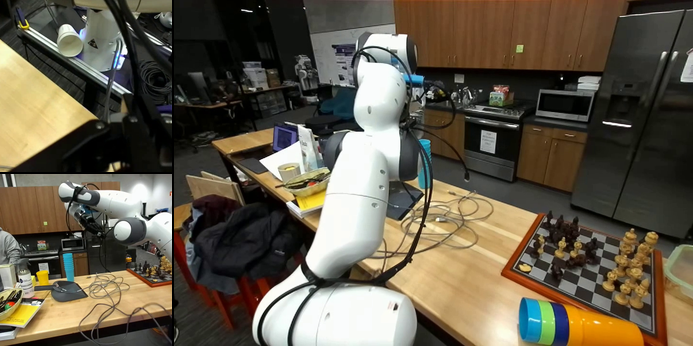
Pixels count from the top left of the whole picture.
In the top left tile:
4.8cm — is point column 95, row 129 closer than that to the camera? Return a boolean. False
Let me know whether point column 157, row 164 is farther from the camera than 4cm. Return a boolean. True
How far away from the viewer does point column 106, row 12 sit in cm? Round it. Reply in plain English. Roughly 60cm.
Which sits in front relative to the camera, point column 48, row 113 or point column 96, row 49? Reply in plain English. Should be point column 48, row 113.
